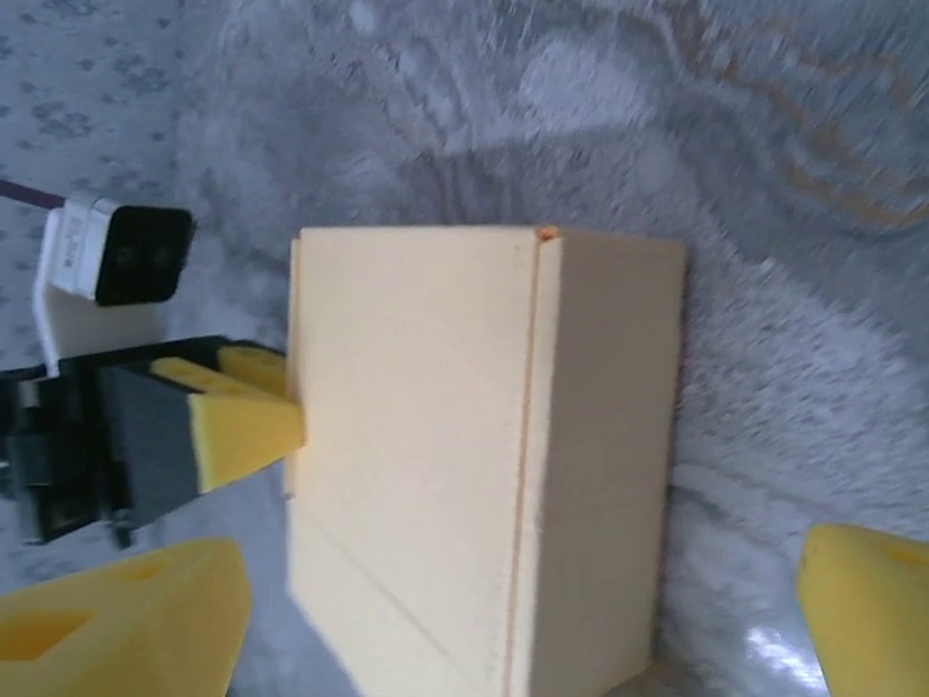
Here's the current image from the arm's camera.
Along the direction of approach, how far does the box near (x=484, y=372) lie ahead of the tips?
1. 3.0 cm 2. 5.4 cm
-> 2
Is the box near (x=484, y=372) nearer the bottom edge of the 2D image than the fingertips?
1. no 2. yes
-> 1
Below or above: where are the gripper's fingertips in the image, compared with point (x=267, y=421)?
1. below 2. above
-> 1
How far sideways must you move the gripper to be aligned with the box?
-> Left by 0.7 cm
